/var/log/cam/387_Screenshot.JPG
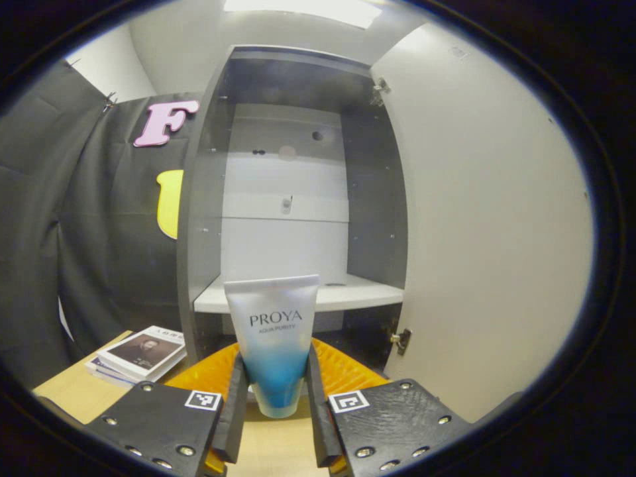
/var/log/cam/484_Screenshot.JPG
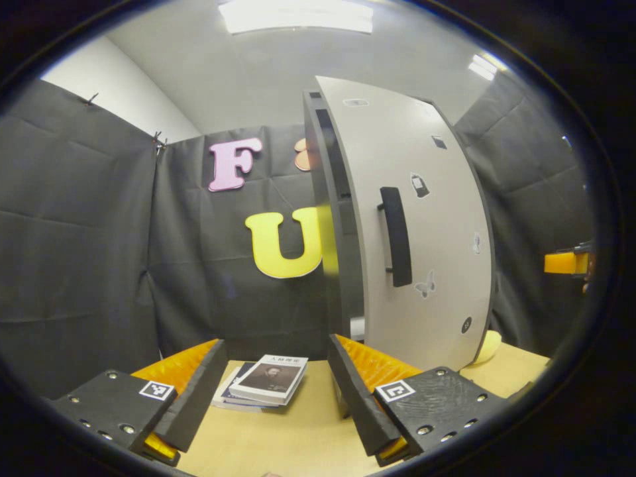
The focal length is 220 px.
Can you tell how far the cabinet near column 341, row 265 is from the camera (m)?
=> 0.387
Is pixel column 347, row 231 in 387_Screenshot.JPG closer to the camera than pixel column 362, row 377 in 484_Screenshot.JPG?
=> no
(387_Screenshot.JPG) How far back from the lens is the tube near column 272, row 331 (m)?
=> 0.103
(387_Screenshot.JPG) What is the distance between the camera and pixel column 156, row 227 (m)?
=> 0.661
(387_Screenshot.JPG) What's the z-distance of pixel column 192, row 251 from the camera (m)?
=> 0.260
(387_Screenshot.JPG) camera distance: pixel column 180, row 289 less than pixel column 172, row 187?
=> yes
